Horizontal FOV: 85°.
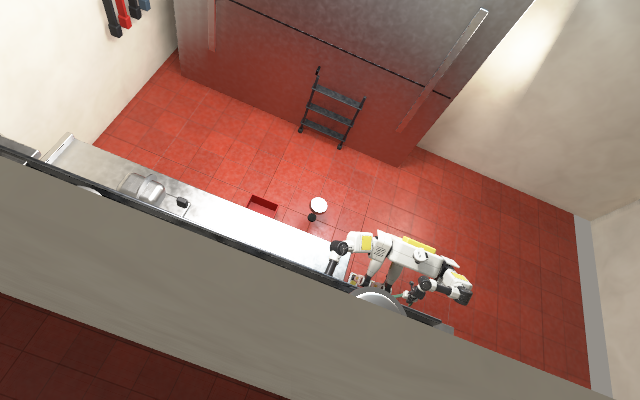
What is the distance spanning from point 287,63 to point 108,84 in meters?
1.86

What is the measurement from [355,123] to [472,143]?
164.6 cm

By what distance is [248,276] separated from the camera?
536 millimetres

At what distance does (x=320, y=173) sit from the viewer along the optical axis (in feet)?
14.22

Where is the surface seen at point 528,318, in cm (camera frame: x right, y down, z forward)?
(245.6, 139.6, 413.5)

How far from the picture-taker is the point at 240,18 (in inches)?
139.39

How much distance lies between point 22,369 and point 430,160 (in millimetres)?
4823

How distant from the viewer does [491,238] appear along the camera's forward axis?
14.927 feet

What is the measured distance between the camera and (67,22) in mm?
2811

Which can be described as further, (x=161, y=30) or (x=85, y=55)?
(x=161, y=30)

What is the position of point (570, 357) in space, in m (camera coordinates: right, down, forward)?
(2.881, 1.811, 4.037)

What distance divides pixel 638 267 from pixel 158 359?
540.0 cm

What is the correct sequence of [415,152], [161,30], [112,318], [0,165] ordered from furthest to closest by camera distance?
1. [415,152]
2. [161,30]
3. [112,318]
4. [0,165]

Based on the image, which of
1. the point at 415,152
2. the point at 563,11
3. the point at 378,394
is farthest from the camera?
the point at 415,152

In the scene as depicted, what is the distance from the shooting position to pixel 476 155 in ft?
15.72

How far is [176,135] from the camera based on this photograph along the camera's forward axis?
4064mm

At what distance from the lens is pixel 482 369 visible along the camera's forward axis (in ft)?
1.84

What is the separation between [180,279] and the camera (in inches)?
22.32

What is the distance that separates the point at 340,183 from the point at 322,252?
1.62 m

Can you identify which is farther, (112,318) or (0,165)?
(112,318)

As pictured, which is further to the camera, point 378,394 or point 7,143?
point 7,143

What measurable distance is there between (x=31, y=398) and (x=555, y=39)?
541.4 centimetres

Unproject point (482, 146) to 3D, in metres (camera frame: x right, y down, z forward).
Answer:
(2.145, -0.706, 4.633)
